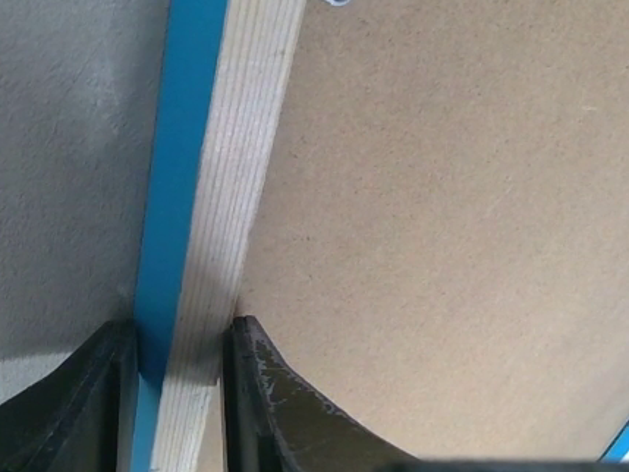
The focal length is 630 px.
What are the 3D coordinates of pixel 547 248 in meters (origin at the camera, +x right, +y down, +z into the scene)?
(0.075, 0.004, 0.221)

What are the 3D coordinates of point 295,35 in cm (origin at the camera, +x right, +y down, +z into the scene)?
(-0.4, -3.5, 11.0)

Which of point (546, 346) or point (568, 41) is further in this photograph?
point (546, 346)

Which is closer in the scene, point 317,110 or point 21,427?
point 21,427

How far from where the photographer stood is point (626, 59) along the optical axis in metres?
0.181

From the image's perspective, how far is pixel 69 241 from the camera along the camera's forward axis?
0.400 ft

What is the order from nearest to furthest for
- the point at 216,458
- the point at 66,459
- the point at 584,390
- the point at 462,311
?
the point at 66,459 < the point at 216,458 < the point at 462,311 < the point at 584,390

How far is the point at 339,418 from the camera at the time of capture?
88 mm

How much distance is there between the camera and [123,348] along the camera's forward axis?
0.117 metres

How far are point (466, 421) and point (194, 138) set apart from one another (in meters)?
0.202

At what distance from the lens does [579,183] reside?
0.677ft

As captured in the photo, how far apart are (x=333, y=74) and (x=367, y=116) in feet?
0.052

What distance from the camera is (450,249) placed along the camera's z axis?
0.188 metres

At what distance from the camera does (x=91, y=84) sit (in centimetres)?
10.6

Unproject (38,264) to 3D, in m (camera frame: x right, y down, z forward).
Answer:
(-0.056, 0.006, 0.121)

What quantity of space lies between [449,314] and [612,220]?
0.069 m

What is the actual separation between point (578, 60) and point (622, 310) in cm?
15.5

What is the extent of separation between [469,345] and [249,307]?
0.106 meters

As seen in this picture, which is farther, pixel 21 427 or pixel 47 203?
pixel 47 203

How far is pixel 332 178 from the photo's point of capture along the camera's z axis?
0.144 m

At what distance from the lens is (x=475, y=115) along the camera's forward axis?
159 mm

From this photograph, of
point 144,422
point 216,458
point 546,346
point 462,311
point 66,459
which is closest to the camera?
point 66,459

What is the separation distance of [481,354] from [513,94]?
0.359 ft
